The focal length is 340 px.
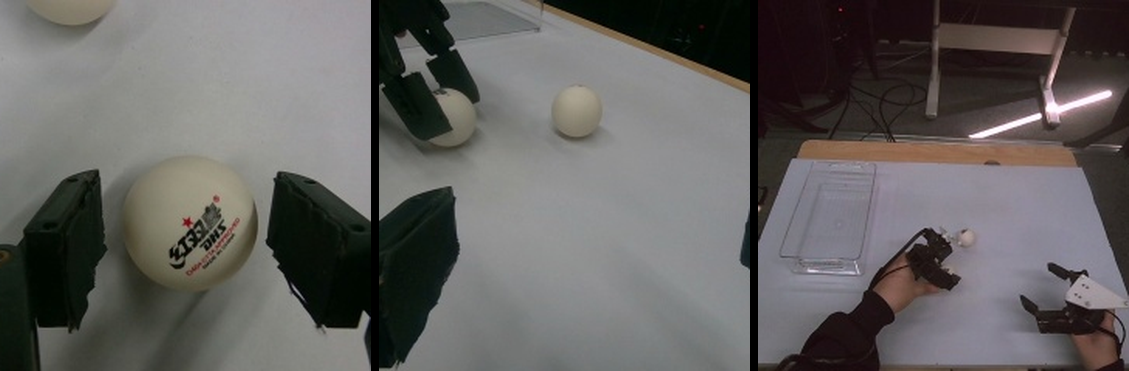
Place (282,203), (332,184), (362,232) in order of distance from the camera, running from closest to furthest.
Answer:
1. (362,232)
2. (282,203)
3. (332,184)

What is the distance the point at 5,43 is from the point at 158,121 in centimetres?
6.5

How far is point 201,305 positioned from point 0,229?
0.075 meters

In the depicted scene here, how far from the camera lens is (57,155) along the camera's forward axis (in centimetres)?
11.8

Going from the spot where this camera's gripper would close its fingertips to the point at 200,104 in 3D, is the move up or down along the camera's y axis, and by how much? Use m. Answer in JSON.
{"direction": "up", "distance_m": 0.039}

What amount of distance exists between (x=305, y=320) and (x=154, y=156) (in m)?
0.081

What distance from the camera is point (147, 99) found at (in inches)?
5.06

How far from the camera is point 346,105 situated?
0.145 meters

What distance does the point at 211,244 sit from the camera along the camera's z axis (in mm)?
85

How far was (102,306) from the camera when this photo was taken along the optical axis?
4.41 inches

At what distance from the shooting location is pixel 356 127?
14.4cm

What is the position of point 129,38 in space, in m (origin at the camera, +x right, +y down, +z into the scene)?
(-0.023, -0.059, 0.132)

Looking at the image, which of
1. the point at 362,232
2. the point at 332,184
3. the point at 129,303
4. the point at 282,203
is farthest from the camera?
the point at 332,184

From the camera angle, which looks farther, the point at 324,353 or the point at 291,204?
the point at 324,353

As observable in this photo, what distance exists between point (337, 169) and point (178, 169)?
78mm

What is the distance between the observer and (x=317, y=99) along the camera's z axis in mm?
143

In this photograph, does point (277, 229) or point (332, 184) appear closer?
point (277, 229)

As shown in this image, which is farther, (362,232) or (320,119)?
(320,119)

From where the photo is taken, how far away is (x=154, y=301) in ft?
0.380

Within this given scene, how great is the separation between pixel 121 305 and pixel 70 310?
0.048 m

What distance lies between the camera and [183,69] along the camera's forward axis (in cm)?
13.4

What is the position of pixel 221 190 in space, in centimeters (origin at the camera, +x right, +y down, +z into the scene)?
(0.9, 0.1, 8.7)

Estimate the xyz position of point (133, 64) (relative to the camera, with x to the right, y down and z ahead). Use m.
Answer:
(-0.020, -0.048, 0.130)

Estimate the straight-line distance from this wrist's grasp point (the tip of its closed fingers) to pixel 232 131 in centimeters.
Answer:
3.9

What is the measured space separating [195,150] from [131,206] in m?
0.045

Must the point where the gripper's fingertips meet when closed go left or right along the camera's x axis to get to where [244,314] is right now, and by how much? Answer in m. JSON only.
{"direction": "right", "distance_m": 0.021}

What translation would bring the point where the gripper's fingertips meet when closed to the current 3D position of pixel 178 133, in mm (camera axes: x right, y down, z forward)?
(-2, -27, 15)
